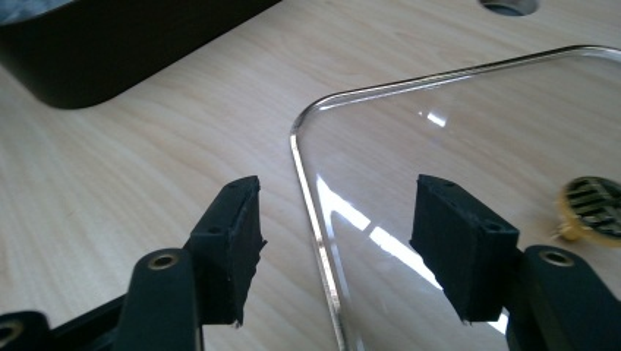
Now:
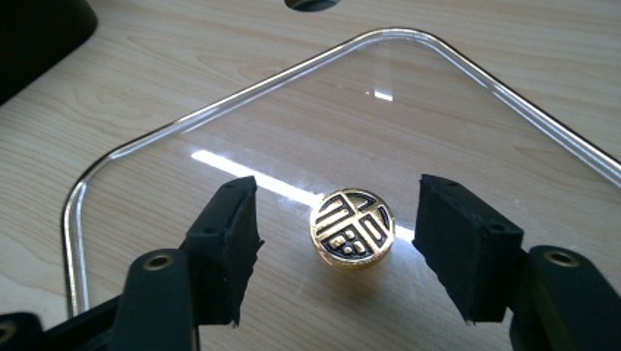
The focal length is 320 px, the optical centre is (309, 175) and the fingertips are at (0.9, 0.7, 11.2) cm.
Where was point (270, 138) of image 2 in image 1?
[475, 120]
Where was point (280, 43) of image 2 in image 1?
[477, 37]
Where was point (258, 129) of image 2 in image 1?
[463, 109]
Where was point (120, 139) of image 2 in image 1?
[331, 89]
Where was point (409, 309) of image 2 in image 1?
out of view
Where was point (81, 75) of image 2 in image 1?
[286, 25]
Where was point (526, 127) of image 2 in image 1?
out of view
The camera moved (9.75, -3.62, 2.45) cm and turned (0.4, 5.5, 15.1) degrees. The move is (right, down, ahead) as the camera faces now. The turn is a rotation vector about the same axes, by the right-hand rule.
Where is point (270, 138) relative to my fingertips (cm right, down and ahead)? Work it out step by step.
Same point in image 1: (475, 120)
Lens distortion: small
Without the rotation = (475, 120) rotated by (-0.4, -5.5, -15.1) degrees = (419, 89)
Parallax in x = 419 − 270 = 149 px
Pixels from centre = 419 − 309 = 110 px
Depth = (focal length × move right − pixels from centre × move ahead) ÷ parallax = (320 × 9.75 − 110 × 2.45) ÷ 149 = (3120 − 269.5) ÷ 149 = 2850.5 ÷ 149 = 19.1 cm
Right of the camera = (x − centre x) × depth ÷ focal length = (270 − 309) × 19.1 ÷ 320 = -2.3 cm
Down from the camera = (y − centre y) × depth ÷ focal length = (138 − 175) × 19.1 ÷ 320 = -2.2 cm
From the fingertips = (right, down, depth) − fingertips = (-2.3, -2.2, 19.1) − (0.9, 0.7, 11.2) = (-3.2, -2.9, 7.9) cm
Between the fingers? no
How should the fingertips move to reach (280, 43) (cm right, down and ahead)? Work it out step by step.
Same point in image 1: (477, 37)
Lens distortion: small
Without the rotation = (477, 37) rotated by (-0.4, -5.5, -15.1) degrees = (401, 11)
Parallax in x = 401 − 280 = 121 px
Pixels from centre = 401 − 309 = 92 px
Depth = (focal length × move right − pixels from centre × move ahead) ÷ parallax = (320 × 9.75 − 92 × 2.45) ÷ 121 = (3120 − 225.4) ÷ 121 = 2894.6 ÷ 121 = 23.9 cm
Right of the camera = (x − centre x) × depth ÷ focal length = (280 − 309) × 23.9 ÷ 320 = -2.2 cm
Down from the camera = (y − centre y) × depth ÷ focal length = (43 − 175) × 23.9 ÷ 320 = -9.9 cm
From the fingertips = (right, down, depth) − fingertips = (-2.2, -9.9, 23.9) − (0.9, 0.7, 11.2) = (-3.1, -10.6, 12.7) cm
Between the fingers? no
